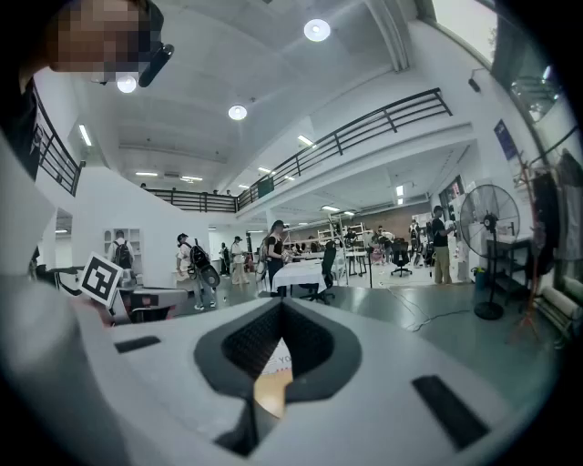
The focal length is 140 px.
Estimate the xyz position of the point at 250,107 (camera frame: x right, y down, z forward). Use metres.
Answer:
(-1.003, -3.823, 3.286)

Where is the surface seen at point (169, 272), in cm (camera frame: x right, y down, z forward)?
(-283.4, 100.5, 276.8)

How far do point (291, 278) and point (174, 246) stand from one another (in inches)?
129.29

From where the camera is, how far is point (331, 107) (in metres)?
2.856

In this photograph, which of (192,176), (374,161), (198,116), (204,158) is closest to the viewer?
(374,161)

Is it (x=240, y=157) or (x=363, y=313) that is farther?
(x=240, y=157)

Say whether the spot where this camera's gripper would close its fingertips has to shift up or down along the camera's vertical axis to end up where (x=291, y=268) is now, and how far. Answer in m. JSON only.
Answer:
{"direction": "down", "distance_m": 0.549}

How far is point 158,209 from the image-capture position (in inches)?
106.57

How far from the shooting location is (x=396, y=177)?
10.104 feet

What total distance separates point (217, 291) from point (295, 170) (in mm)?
4314

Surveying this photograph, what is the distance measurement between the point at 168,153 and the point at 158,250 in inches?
177.84

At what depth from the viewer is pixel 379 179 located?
325.7 cm

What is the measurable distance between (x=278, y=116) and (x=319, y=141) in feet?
5.802

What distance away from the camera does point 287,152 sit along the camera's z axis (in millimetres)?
5784

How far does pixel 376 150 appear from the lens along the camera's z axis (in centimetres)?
205.9

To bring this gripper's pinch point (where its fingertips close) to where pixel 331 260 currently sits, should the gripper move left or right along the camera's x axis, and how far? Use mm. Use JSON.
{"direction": "right", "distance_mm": 808}

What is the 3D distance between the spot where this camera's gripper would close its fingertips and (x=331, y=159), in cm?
339.4

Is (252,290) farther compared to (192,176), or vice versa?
(192,176)

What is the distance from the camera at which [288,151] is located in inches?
225.72

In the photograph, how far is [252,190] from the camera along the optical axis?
5.201m

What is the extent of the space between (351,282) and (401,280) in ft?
4.395

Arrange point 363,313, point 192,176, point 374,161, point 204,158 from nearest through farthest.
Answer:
point 363,313 < point 374,161 < point 204,158 < point 192,176

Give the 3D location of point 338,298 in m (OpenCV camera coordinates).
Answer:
(1.027, 1.256, 2.331)

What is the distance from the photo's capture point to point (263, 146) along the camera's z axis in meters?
4.567

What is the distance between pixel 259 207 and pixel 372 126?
3.973 metres

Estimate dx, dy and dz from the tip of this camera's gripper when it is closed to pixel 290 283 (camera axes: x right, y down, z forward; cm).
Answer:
(8.9, 60.9, 159.9)

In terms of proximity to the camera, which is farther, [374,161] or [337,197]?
[337,197]
